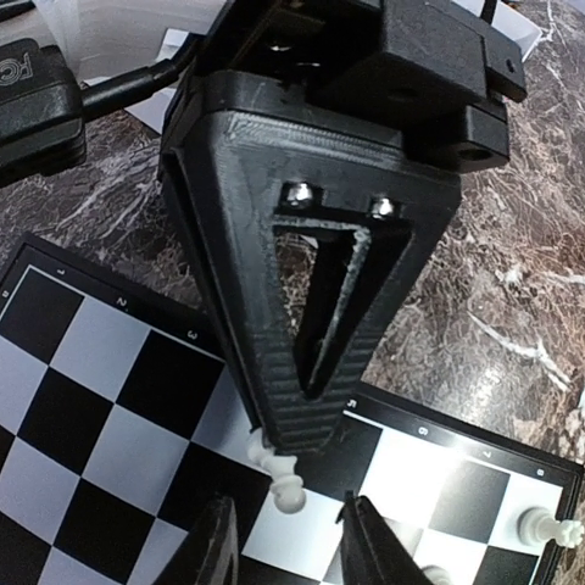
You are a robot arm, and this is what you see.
- Tell me the sideways distance I'd have to cover to line up with the board at 90,425. Measure in cm. Answer in JSON. Positive means right.
- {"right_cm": -7.3}
- How much should the hand move in the plane normal to the approach direction to point right at the small white plastic chessman at 288,492 in cm? Answer in JSON. Use signs: + is right and up.
- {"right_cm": 0.0, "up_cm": 0.2}
